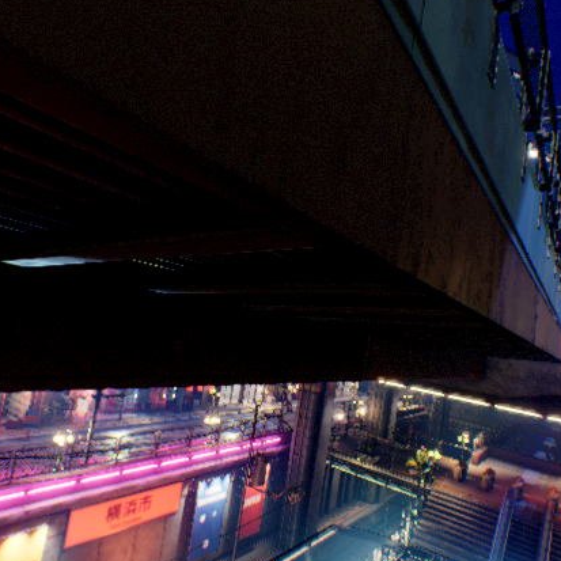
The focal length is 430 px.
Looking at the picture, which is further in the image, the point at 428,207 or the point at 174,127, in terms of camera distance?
the point at 428,207

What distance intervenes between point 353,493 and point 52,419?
29151 millimetres

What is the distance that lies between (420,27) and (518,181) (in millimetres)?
4078

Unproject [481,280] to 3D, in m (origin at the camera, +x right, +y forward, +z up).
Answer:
(2.02, 4.58, -0.01)

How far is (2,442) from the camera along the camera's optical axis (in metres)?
23.6

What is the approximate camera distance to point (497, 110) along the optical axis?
443 cm

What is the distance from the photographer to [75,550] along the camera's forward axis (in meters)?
18.3

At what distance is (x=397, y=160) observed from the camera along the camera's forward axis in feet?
8.00

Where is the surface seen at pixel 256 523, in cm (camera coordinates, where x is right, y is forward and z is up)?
(-171, 2846, -1609)

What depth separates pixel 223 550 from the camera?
2689 cm

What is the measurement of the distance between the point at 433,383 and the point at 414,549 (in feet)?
37.1

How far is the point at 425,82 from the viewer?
2.70 meters

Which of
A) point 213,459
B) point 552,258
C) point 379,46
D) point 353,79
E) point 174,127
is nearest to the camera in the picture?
point 174,127

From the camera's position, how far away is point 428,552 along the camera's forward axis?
56.8ft

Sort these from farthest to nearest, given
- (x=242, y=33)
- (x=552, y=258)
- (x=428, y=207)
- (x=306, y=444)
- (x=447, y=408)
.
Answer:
(x=447, y=408) → (x=306, y=444) → (x=552, y=258) → (x=428, y=207) → (x=242, y=33)

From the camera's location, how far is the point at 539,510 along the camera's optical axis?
1099 inches

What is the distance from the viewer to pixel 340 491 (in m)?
38.9

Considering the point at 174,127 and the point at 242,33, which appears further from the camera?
the point at 242,33

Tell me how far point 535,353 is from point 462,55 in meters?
16.2

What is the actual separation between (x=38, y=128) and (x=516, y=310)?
710 cm

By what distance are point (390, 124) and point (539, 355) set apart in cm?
1889

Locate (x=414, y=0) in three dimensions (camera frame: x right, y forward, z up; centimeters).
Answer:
(70, 238, 148)

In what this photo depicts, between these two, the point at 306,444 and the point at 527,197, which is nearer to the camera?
the point at 527,197
